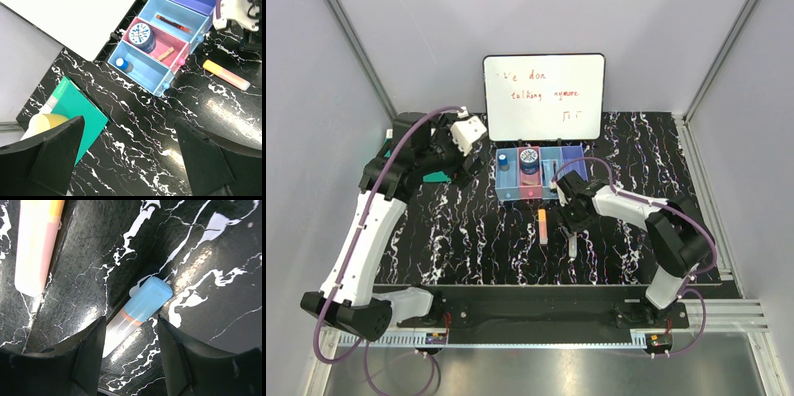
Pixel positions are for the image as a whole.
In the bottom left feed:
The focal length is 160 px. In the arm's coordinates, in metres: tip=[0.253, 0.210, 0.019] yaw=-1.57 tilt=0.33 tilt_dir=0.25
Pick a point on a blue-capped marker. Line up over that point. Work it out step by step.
Blue-capped marker: at (148, 299)
Where the gripper would land: (130, 320)
Gap right in the picture ≈ 0.015 m
Gap up in the picture ≈ 0.027 m
Picture right, in the arm's axes = (cos(yaw), sin(yaw)) = (cos(-1.57), sin(-1.57)) = (0.001, -1.000)
Picture up, in the arm's axes = (-sin(yaw), cos(yaw)) = (1.000, 0.001)
Move = gap right * picture right + gap up * picture up = 0.015 * (0.001, -1.000) + 0.027 * (1.000, 0.001) = (0.027, -0.015) m
Target = tip + move = (0.253, 0.210) + (0.027, -0.015) = (0.280, 0.195) m
Distance to move = sqrt(0.027^2 + (-0.015)^2) = 0.031 m
Lined up to begin with (within 0.02 m)? 0.031 >= 0.02, so no
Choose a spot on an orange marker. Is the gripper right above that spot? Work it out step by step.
Orange marker: at (34, 245)
Where the gripper would land: (130, 320)
Gap right in the picture ≈ -0.066 m
Gap up in the picture ≈ 0.070 m
Picture right, in the arm's axes = (cos(yaw), sin(yaw)) = (cos(-1.57), sin(-1.57)) = (0.001, -1.000)
Picture up, in the arm's axes = (-sin(yaw), cos(yaw)) = (1.000, 0.001)
Move = gap right * picture right + gap up * picture up = -0.066 * (0.001, -1.000) + 0.070 * (1.000, 0.001) = (0.070, 0.066) m
Target = tip + move = (0.253, 0.210) + (0.070, 0.066) = (0.323, 0.276) m
Distance to move = sqrt(0.070^2 + 0.066^2) = 0.096 m
Lined up (within 0.02 m)? 0.096 >= 0.02, so no
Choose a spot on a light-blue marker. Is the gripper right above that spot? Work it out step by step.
Light-blue marker: at (141, 308)
Where the gripper would land: (130, 320)
Gap right in the picture ≈ 0.010 m
Gap up in the picture ≈ 0.018 m
Picture right, in the arm's axes = (cos(yaw), sin(yaw)) = (cos(-1.57), sin(-1.57)) = (0.001, -1.000)
Picture up, in the arm's axes = (-sin(yaw), cos(yaw)) = (1.000, 0.001)
Move = gap right * picture right + gap up * picture up = 0.010 * (0.001, -1.000) + 0.018 * (1.000, 0.001) = (0.018, -0.010) m
Target = tip + move = (0.253, 0.210) + (0.018, -0.010) = (0.271, 0.200) m
Distance to move = sqrt(0.018^2 + (-0.010)^2) = 0.021 m
Lined up (within 0.02 m)? 0.021 >= 0.02, so no
